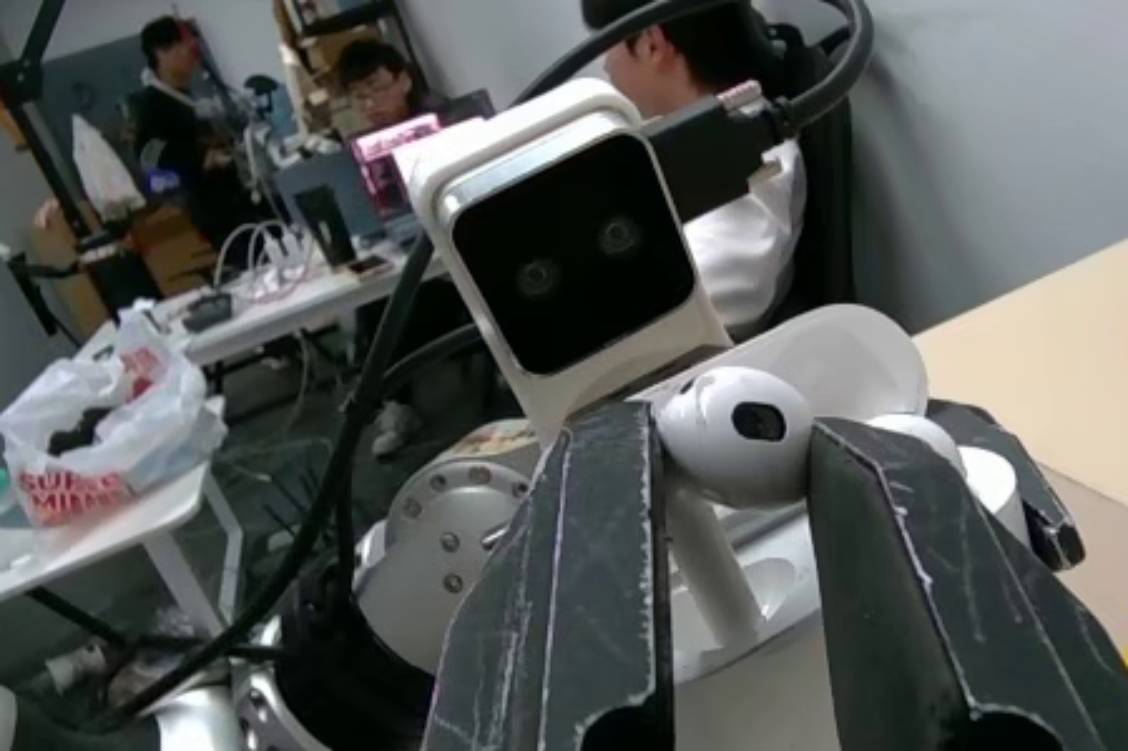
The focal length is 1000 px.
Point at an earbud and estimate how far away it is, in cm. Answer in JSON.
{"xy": [737, 428], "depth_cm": 9.8}
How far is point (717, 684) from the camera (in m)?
0.125
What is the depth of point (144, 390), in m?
1.445
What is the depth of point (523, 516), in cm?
7.6
